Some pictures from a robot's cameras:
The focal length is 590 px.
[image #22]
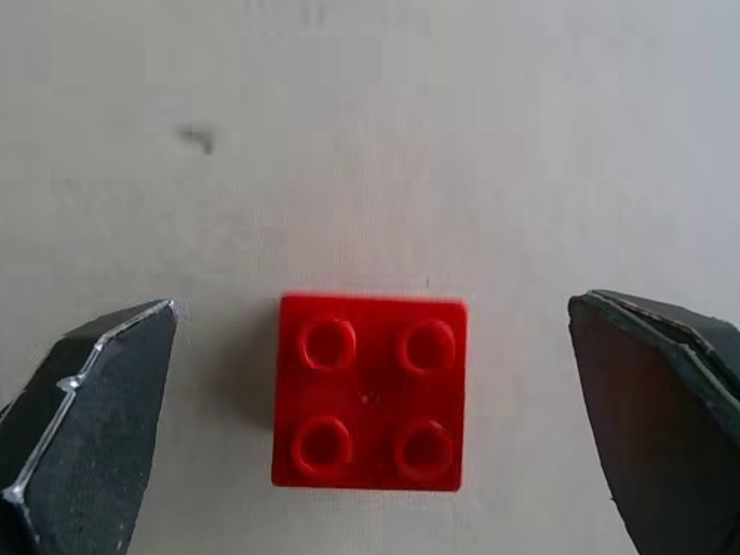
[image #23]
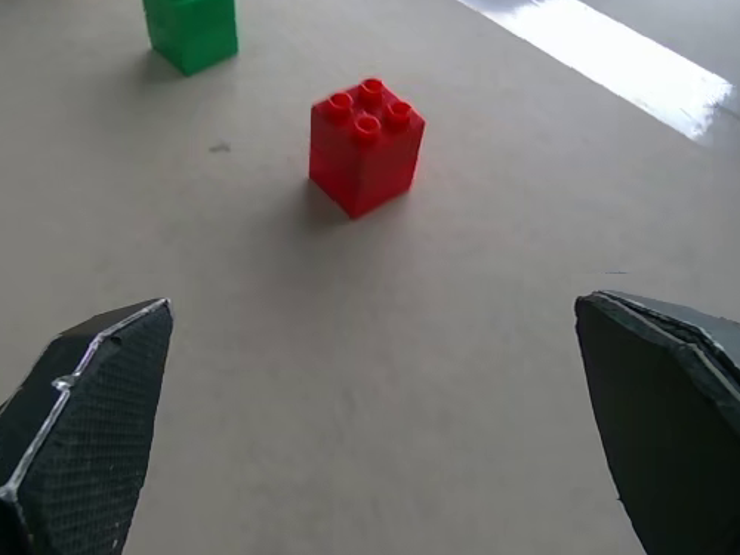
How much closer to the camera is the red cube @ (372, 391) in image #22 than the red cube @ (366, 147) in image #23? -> 10.7 cm
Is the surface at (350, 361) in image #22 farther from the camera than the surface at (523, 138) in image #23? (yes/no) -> no
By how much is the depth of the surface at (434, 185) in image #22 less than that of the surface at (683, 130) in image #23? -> 13.9 cm
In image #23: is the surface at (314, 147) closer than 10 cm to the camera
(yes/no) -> no
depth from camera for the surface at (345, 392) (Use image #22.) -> 9.3 cm
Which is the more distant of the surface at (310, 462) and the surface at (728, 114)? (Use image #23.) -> the surface at (728, 114)
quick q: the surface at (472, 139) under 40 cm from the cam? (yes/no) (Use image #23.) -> yes
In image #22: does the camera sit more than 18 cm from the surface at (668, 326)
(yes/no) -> no
